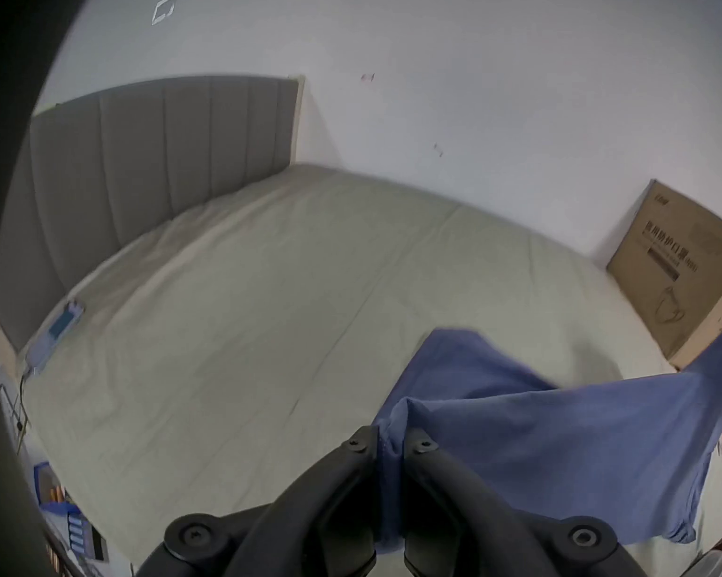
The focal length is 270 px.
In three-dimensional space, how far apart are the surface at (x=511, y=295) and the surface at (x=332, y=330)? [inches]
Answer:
About 15.0 in
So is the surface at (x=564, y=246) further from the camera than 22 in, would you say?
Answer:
Yep
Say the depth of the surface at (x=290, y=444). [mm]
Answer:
About 227 mm
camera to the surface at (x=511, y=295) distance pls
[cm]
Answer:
About 49.4 cm
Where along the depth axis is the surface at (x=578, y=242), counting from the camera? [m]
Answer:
About 0.885 m
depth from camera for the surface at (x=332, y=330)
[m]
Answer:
About 0.355 m
